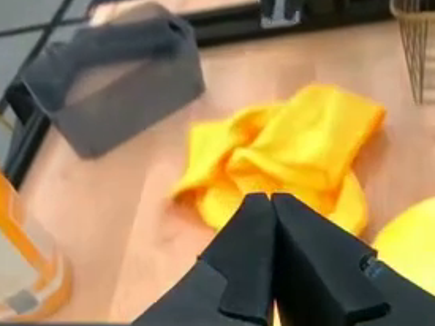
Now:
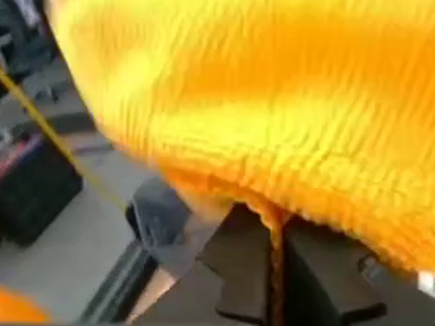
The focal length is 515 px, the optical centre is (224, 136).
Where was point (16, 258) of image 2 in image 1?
out of view
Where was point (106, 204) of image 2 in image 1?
out of view
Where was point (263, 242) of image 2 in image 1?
on the gripper
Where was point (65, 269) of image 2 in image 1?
out of view
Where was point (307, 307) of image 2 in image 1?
on the gripper
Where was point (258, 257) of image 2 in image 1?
on the gripper
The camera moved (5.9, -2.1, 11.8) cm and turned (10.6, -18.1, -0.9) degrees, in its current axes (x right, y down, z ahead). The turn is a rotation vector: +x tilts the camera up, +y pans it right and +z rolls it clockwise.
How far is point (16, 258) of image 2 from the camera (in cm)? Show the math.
In image 1: out of view, so can't triangulate
Depth ≈ 264.9 cm
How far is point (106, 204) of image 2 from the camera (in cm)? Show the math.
In image 1: out of view, so can't triangulate
Depth ≈ 273.3 cm
